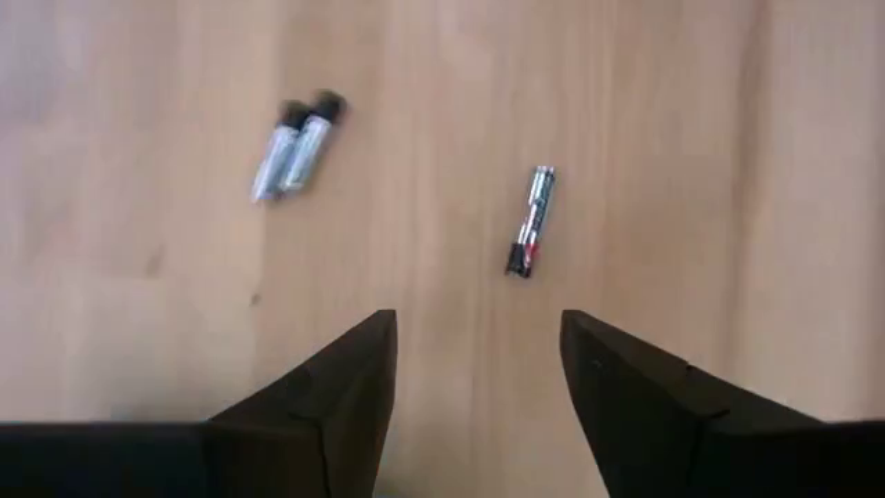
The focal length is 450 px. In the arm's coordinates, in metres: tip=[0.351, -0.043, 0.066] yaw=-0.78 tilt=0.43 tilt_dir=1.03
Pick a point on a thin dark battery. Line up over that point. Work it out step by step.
Thin dark battery: at (528, 223)
Where the gripper would land: (491, 312)
Gap right in the picture ≈ 0.015 m
Gap up in the picture ≈ 0.035 m
Picture right, in the arm's axes = (cos(yaw), sin(yaw)) = (cos(-0.78), sin(-0.78)) = (0.711, -0.703)
Picture up, in the arm's axes = (-sin(yaw), cos(yaw)) = (0.703, 0.711)
Move = gap right × picture right + gap up × picture up = 0.015 × (0.711, -0.703) + 0.035 × (0.703, 0.711) = (0.035, 0.014) m
New position = tip + move = (0.351, -0.043) + (0.035, 0.014) = (0.386, -0.029) m
Length of the move = √(0.035² + 0.014²) = 0.038 m
Already lined up (within 0.02 m)? 0.038 ≥ 0.02, so no
